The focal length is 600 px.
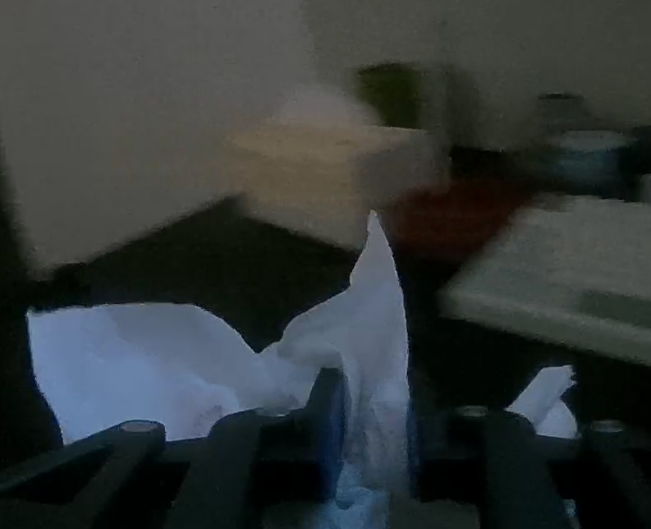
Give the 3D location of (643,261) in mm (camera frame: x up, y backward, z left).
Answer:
(0, -314, -178)

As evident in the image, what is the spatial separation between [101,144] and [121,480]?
100.7 cm

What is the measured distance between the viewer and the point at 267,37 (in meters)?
0.746

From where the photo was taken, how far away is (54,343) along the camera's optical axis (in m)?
0.133

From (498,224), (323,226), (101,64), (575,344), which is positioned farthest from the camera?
(101,64)

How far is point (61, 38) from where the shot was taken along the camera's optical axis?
3.052 feet

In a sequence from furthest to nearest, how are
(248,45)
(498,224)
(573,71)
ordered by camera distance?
(248,45) → (573,71) → (498,224)

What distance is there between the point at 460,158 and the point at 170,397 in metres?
0.537

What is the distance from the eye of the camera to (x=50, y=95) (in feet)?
3.262

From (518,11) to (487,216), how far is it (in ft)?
0.855

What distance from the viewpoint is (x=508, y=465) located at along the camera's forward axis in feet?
0.258

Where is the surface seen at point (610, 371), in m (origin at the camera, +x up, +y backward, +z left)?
(-0.054, -0.277, -0.139)

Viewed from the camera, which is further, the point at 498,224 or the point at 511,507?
the point at 498,224

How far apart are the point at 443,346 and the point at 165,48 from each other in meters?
0.692

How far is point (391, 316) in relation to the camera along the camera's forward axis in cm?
13.1

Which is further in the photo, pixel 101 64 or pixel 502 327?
pixel 101 64

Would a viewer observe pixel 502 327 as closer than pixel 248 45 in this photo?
Yes

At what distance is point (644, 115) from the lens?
500 millimetres

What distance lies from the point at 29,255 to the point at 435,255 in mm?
1031

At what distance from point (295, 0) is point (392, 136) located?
0.368 m

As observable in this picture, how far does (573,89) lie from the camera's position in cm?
53.8

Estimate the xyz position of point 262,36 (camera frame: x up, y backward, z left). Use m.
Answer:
(0.290, -0.748, 0.083)

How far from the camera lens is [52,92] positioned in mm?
988
